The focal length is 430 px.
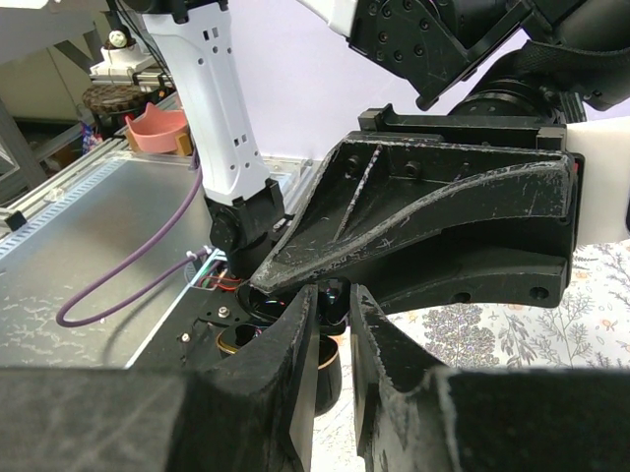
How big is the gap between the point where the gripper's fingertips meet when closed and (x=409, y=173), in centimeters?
6.7

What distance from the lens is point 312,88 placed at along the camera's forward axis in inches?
29.13

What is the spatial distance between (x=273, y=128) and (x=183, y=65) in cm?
42.5

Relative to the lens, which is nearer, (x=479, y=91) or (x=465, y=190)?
(x=465, y=190)

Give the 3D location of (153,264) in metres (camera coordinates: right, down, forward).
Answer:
(-0.240, 0.042, 0.646)

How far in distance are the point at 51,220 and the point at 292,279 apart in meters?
0.76

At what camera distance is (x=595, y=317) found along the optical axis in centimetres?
48.3

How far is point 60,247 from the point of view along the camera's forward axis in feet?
2.31

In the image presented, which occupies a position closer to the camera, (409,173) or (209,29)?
(409,173)

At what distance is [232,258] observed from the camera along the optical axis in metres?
0.55

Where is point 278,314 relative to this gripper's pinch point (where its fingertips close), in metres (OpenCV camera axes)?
(-0.022, 0.012, 0.025)

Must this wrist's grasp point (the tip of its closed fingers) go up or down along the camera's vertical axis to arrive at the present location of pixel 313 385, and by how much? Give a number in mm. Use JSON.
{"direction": "down", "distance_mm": 18}

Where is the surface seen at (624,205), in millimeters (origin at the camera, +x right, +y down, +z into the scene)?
(122, -12, 161)

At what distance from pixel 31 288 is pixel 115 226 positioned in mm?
156

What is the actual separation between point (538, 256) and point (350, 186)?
3.42 inches

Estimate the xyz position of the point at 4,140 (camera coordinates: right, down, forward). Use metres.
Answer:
(-1.449, -0.448, 2.052)

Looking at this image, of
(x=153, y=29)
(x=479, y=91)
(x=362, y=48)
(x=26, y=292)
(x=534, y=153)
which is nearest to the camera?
(x=534, y=153)

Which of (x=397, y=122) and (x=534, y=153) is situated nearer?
(x=534, y=153)

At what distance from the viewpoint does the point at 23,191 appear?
215.0cm

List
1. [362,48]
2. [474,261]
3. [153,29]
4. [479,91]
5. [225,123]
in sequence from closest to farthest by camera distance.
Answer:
[474,261] < [479,91] < [362,48] < [153,29] < [225,123]

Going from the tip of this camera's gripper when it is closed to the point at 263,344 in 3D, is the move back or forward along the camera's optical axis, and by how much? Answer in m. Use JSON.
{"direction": "back", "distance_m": 0.057}

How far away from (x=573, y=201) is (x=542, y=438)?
15.4 centimetres

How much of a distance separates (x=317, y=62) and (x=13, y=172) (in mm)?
2013

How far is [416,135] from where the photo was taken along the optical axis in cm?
18.1

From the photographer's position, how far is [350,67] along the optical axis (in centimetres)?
69.3

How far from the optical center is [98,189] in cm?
84.1

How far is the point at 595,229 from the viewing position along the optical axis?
0.17 m
